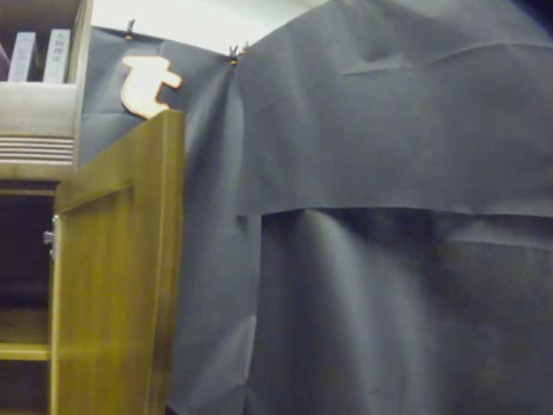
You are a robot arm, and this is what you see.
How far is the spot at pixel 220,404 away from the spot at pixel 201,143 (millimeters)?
969 millimeters
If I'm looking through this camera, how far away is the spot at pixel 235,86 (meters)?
1.38 meters
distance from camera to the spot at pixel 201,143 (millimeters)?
1202 millimeters
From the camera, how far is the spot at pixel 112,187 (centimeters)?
20 centimeters
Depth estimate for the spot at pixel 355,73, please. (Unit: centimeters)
86 centimeters
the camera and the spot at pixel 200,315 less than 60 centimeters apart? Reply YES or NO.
NO
